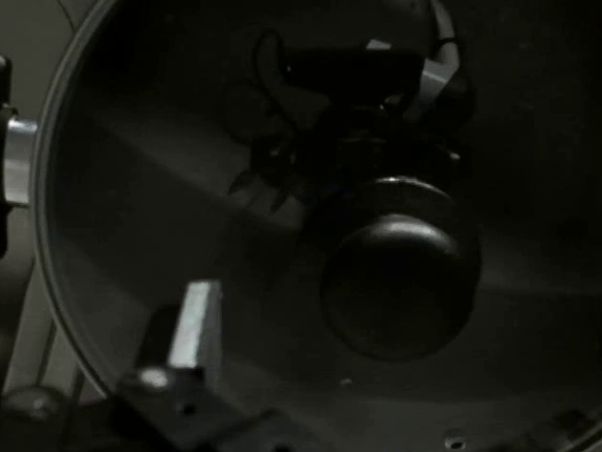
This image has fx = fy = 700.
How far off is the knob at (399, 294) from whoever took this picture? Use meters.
0.209
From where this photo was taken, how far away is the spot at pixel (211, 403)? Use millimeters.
110
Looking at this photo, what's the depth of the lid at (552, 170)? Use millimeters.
324
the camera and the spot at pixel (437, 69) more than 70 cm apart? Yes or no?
No.
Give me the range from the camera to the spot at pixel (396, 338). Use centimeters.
21.3
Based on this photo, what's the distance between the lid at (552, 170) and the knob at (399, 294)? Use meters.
0.151
